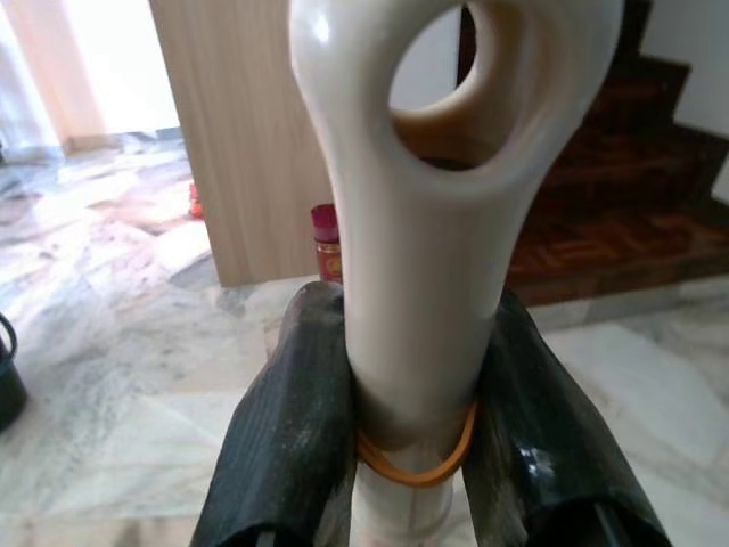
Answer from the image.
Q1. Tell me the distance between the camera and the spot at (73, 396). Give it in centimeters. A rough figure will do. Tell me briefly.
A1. The depth is 113 centimetres.

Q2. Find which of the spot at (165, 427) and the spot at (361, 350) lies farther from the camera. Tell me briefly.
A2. the spot at (165, 427)

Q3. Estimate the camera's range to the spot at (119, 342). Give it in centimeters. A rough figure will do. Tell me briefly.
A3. Roughly 129 centimetres from the viewpoint.

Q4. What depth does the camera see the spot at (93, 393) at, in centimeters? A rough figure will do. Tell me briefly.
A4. 113 centimetres.

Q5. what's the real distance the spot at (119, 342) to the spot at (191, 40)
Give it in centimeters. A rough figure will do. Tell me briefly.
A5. The distance is about 82 centimetres.

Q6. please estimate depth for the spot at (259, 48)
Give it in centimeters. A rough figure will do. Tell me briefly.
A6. About 116 centimetres.

